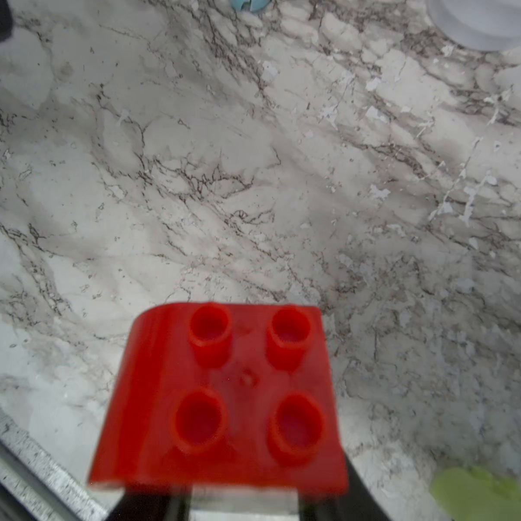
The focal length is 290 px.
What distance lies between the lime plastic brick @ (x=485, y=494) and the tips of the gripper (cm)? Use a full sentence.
The distance separating the lime plastic brick @ (x=485, y=494) from the fingertips is 16.2 centimeters.

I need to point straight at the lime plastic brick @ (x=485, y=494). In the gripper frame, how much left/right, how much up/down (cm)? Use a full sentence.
The sideways and vertical offset from the gripper's axis to the lime plastic brick @ (x=485, y=494) is 13.3 centimeters right and 8.9 centimeters down.

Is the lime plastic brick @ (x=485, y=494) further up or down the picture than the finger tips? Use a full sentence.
In the picture, the lime plastic brick @ (x=485, y=494) appears further down.

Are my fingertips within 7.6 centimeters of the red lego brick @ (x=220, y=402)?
yes

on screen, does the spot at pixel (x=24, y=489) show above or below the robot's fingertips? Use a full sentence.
In the shot, the spot at pixel (x=24, y=489) is below the robot's fingertips.

